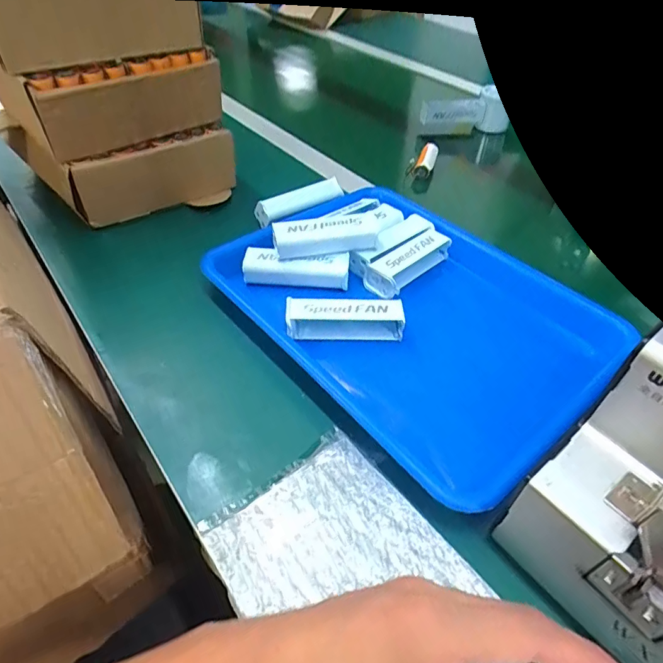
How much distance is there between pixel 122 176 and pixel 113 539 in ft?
1.216

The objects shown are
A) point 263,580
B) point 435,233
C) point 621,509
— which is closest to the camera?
point 621,509

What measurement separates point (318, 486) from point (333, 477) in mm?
12

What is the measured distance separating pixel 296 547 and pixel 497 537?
0.124m

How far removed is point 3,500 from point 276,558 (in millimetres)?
165

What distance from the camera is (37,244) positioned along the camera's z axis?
20.22 inches

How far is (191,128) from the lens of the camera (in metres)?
0.517

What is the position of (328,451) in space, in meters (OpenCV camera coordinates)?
(-0.002, 0.086, 0.329)

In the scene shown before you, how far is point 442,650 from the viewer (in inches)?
6.86

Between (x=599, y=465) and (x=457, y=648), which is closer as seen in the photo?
(x=457, y=648)

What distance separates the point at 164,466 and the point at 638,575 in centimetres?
28.0

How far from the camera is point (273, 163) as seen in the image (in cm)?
60.2

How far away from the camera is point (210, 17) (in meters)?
1.154

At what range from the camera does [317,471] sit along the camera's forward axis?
317 mm

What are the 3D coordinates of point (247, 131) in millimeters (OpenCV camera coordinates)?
(-101, -241, 555)

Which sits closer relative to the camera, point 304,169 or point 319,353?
point 319,353

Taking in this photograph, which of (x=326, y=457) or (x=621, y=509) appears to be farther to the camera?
(x=326, y=457)

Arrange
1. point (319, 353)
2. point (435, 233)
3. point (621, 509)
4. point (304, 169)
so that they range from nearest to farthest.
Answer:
point (621, 509) → point (319, 353) → point (435, 233) → point (304, 169)

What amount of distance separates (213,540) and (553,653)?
191mm

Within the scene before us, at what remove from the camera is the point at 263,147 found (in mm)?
582

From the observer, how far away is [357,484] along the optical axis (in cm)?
31.0

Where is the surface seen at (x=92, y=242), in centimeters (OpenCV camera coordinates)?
(-27.1, -10.1, 52.2)

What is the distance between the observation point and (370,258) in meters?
0.452
